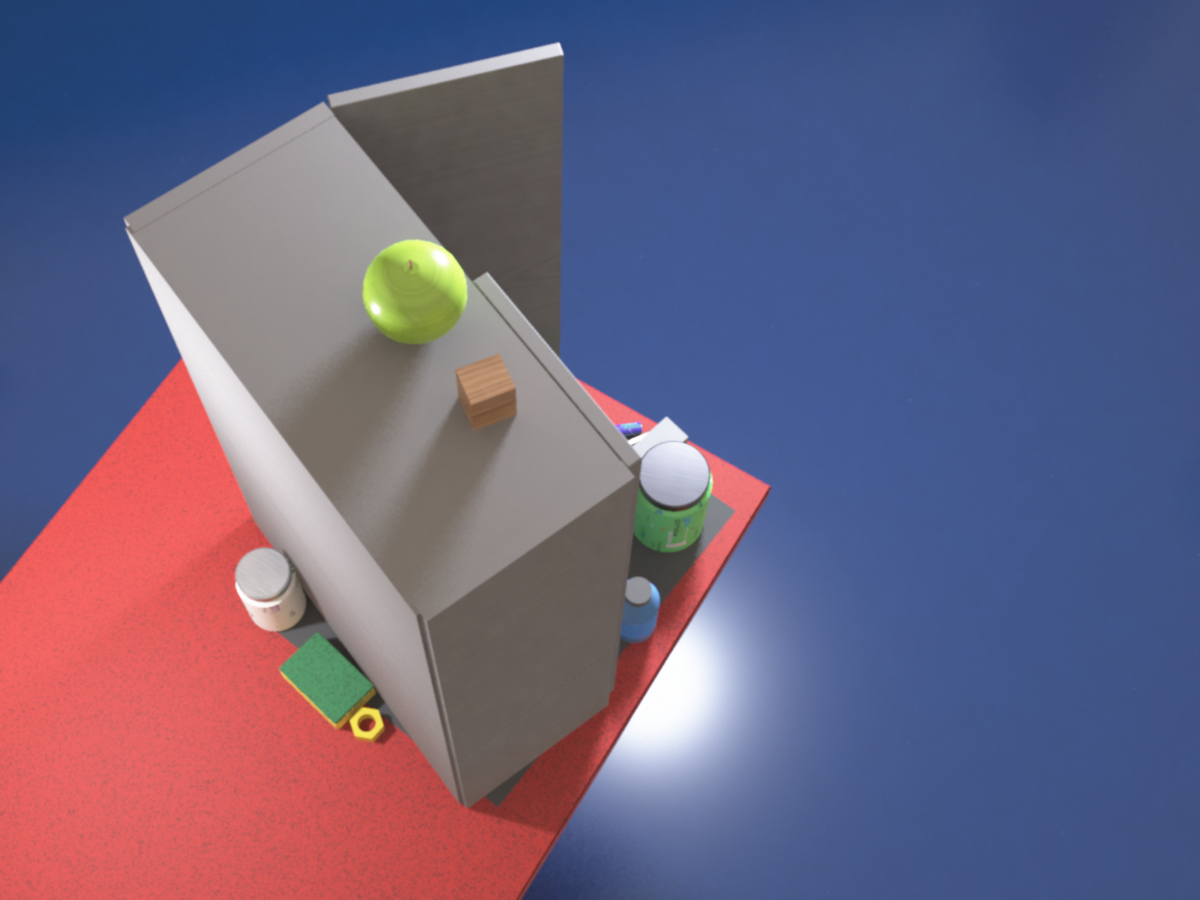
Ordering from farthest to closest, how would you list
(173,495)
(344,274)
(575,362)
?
(575,362) > (173,495) > (344,274)

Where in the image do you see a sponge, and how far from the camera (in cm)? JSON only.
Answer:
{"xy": [327, 680], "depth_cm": 181.1}

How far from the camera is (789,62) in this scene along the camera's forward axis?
3179 mm

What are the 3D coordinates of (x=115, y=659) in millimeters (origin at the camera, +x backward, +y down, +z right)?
(-1844, 233, -538)

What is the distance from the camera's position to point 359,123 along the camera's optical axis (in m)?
1.414

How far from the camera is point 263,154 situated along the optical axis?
1363 millimetres

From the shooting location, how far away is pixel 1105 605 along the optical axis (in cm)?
274.5

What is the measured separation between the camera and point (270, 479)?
150.5 cm

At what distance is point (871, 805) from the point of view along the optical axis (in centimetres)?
259.9

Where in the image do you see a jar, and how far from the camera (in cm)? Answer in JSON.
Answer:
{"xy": [672, 496], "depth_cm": 179.7}

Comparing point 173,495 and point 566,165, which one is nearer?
point 173,495

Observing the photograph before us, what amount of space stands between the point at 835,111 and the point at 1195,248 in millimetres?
705

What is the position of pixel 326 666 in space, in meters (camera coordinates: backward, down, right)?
(-1.817, 0.237, -0.299)

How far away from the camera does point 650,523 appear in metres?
1.844

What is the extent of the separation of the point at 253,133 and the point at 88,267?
1.296ft

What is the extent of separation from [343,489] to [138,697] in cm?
70.6

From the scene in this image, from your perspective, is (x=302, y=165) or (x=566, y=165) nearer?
(x=302, y=165)

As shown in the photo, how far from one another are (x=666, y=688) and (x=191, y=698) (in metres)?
1.013

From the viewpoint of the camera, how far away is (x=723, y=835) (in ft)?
8.443
